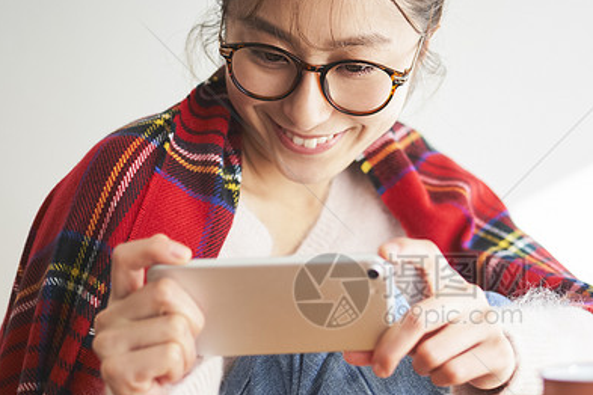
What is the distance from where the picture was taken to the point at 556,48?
2.46 metres

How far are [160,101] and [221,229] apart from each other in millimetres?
1171

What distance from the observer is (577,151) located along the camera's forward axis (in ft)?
8.09

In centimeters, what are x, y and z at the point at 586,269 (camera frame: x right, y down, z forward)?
(72, 17, 243)

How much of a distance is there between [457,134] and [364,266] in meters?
1.67

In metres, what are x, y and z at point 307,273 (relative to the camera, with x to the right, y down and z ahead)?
(0.01, 0.06, 0.85)

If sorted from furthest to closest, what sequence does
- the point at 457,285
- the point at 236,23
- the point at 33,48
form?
the point at 33,48, the point at 236,23, the point at 457,285

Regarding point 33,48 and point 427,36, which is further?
point 33,48

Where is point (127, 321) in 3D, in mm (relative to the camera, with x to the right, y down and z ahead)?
(-143, 107, 877)

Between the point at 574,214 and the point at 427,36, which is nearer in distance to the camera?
the point at 427,36

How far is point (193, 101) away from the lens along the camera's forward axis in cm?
138

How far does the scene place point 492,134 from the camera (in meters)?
2.47

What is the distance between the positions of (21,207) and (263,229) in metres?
1.18

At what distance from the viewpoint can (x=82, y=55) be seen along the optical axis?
2.41m

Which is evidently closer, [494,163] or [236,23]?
[236,23]

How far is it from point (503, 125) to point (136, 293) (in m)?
1.74

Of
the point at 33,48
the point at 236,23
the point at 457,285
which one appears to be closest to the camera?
the point at 457,285

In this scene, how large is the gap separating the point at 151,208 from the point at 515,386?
1.72 ft

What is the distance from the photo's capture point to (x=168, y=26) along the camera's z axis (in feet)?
7.92

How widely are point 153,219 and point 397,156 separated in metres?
0.36

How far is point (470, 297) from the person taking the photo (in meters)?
0.99

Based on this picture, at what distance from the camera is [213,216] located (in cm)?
131

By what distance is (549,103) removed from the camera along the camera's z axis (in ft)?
8.07
